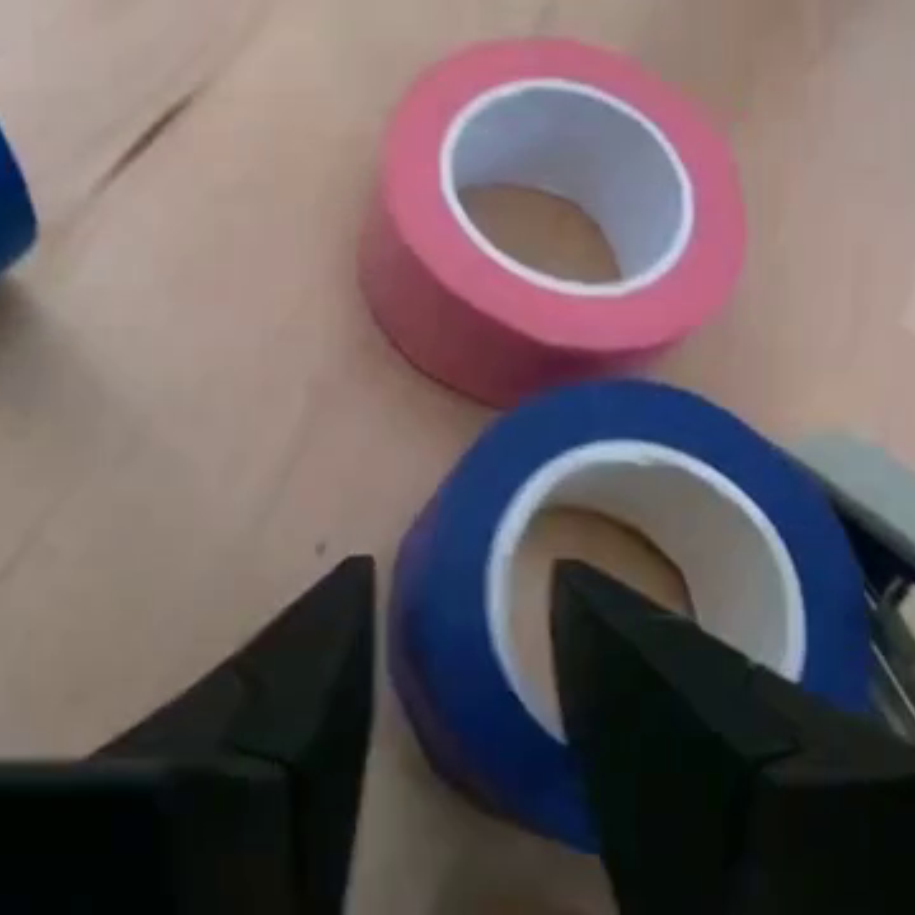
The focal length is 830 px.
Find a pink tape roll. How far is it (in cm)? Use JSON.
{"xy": [545, 115], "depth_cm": 13.9}
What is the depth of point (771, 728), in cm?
6.3
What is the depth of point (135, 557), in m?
0.120
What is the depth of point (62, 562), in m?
0.118
